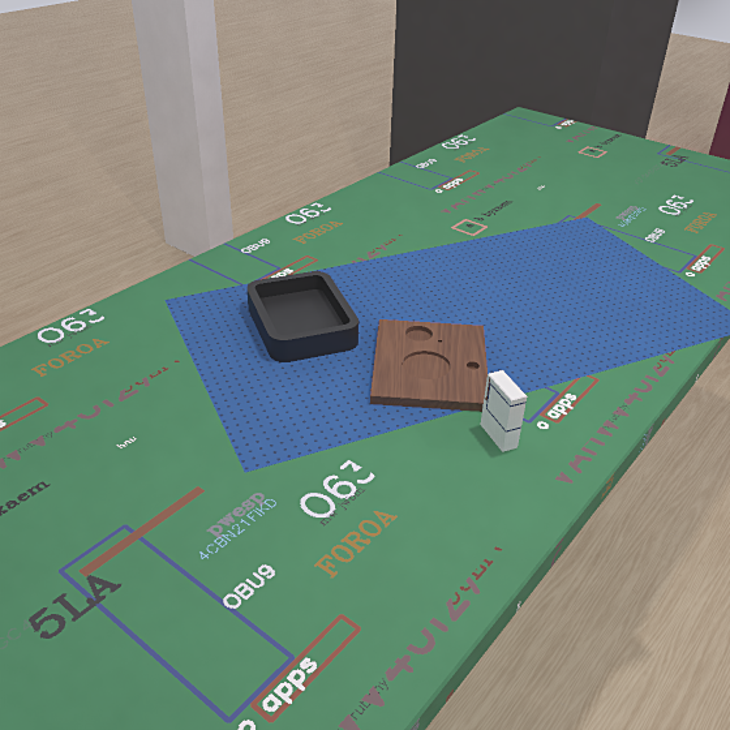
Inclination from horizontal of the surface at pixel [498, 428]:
90°
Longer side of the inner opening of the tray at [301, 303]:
10.1 cm
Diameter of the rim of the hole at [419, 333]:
2.7 cm
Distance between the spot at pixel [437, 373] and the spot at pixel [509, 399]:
11.7 cm
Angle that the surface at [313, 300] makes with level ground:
0°
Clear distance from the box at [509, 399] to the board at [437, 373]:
1.3 cm
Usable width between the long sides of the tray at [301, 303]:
7.3 cm
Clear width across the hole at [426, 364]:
4.5 cm
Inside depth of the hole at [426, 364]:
0.4 cm
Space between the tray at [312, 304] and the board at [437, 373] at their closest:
1.8 cm
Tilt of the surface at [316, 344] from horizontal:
90°
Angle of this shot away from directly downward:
54°
